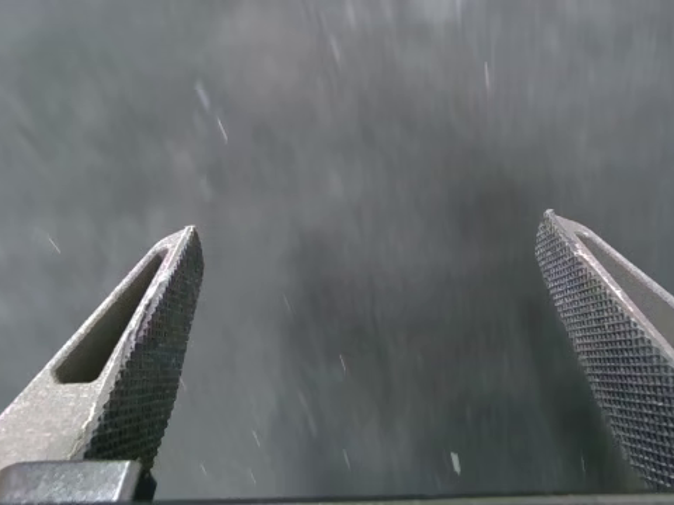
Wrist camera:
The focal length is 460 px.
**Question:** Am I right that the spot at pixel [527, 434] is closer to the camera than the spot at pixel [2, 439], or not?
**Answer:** no

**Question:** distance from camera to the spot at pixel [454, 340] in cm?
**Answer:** 18.5

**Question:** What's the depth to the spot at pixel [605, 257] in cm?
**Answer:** 9.8

